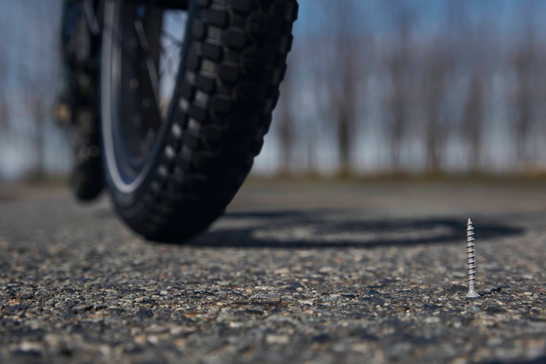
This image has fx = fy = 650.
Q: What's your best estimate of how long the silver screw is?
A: About 3.9 cm, I think.
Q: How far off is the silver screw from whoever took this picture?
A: Maybe 31.8 cm.
